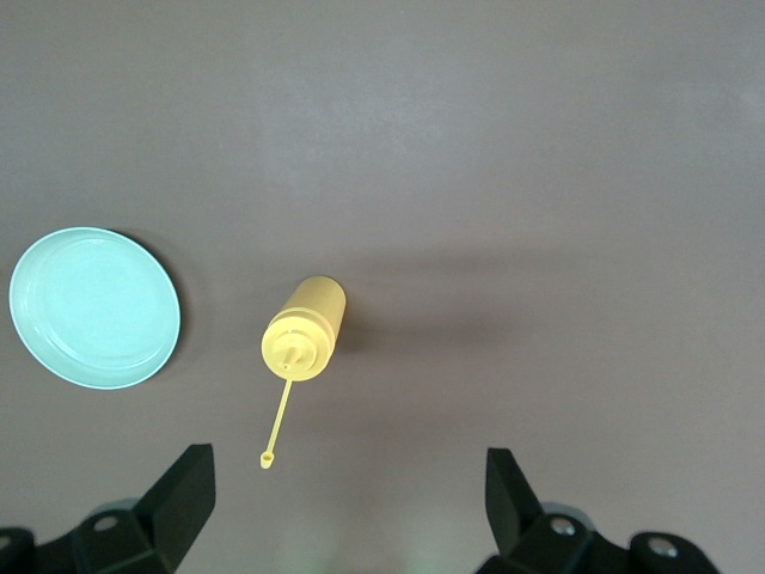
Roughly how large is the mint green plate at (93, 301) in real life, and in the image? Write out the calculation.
Actual size ~ 19.9 cm
Edges: (32, 245), (157, 370)
Size in pixels = sqrt((157 - 32)**2 + (370 - 245)**2) = 177 px
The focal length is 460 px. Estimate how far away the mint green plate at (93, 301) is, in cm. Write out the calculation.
Depth = focal length * actual size / size in pixels = 460 * 19.9 / 177 = 51.7 cm
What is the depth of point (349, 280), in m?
0.560
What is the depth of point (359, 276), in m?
0.559
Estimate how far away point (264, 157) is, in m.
0.526
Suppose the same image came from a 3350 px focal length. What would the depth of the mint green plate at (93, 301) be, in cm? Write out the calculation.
Depth = focal length * actual size / size in pixels = 3350 * 19.9 / 177 = 376.6 cm
